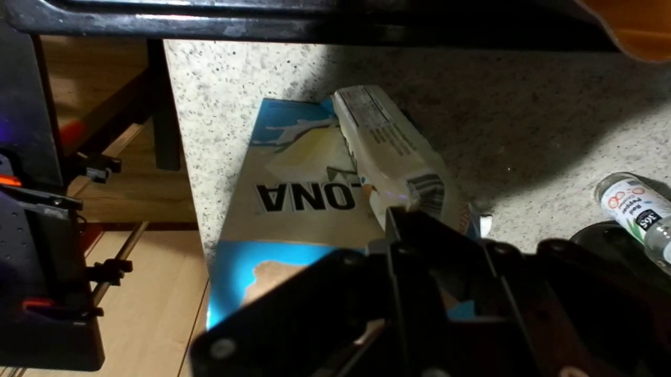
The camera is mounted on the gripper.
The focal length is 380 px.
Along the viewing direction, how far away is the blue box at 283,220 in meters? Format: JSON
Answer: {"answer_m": 0.199}
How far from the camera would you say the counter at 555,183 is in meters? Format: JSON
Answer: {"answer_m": 0.426}
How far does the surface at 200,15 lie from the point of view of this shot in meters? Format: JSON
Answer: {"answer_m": 0.269}
